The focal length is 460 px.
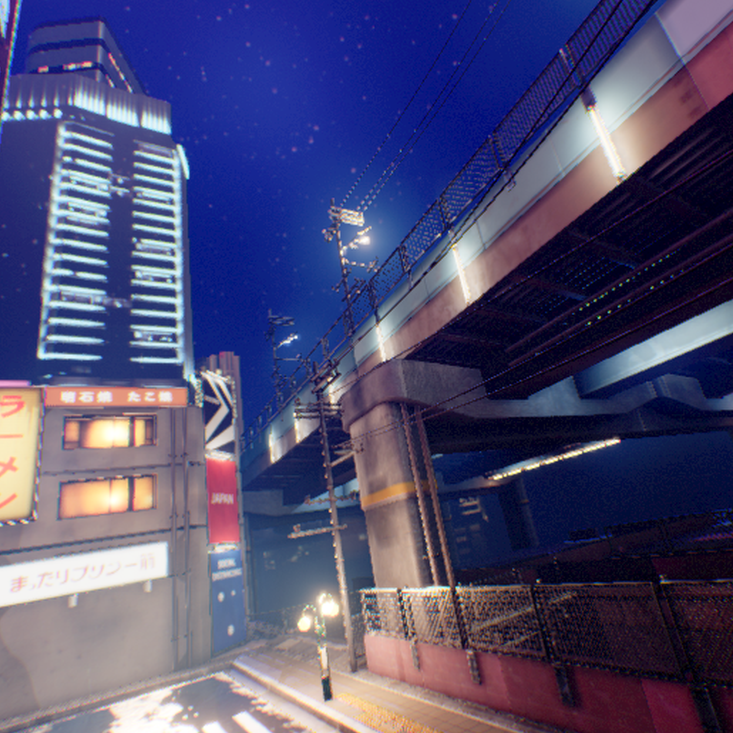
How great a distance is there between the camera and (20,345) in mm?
47560

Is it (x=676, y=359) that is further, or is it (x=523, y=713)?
(x=676, y=359)

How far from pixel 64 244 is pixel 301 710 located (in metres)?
56.9

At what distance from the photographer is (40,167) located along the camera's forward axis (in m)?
55.8

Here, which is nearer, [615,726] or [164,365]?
[615,726]

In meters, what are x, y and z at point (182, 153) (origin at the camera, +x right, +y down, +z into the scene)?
(-24.92, -29.36, 65.46)

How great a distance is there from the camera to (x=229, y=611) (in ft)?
73.7

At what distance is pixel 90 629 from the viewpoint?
19072 mm

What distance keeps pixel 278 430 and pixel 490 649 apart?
71.0 feet

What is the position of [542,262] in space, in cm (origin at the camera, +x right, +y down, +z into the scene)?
(474, -276, 1184)

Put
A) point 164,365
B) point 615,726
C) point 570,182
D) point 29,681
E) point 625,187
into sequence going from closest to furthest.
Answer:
point 615,726, point 625,187, point 570,182, point 29,681, point 164,365

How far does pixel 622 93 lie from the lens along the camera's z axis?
8.98m

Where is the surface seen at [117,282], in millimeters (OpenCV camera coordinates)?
(-27950, -9476, 54238)

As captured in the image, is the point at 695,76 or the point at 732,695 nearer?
the point at 732,695

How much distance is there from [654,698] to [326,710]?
759 centimetres

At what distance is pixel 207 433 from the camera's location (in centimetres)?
2456

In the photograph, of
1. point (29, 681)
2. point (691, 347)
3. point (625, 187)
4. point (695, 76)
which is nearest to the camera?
point (695, 76)

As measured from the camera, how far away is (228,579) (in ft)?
75.5

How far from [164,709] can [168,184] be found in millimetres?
62122

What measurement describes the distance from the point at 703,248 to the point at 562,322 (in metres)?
4.25

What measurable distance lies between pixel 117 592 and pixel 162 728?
869 centimetres

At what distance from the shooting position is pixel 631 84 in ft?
28.9

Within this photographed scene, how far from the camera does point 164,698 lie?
16094mm
